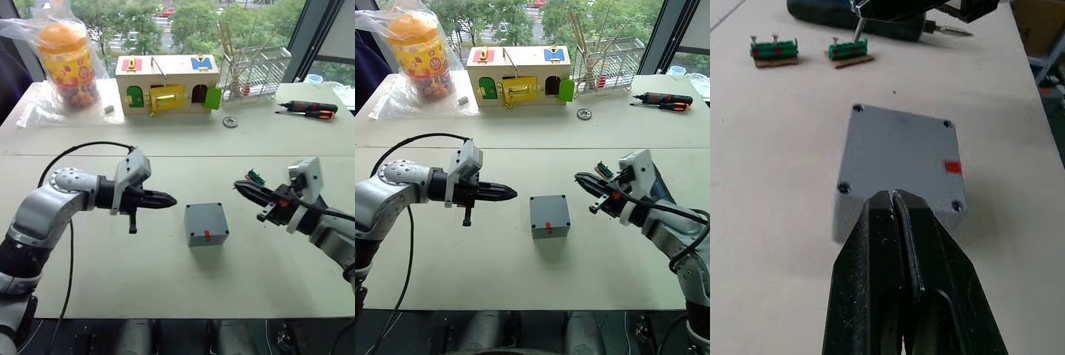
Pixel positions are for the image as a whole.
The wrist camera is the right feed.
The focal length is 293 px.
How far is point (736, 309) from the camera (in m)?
0.16
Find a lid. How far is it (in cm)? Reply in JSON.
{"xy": [904, 156], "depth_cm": 17.2}
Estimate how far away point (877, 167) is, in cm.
16.5
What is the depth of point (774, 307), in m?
0.16
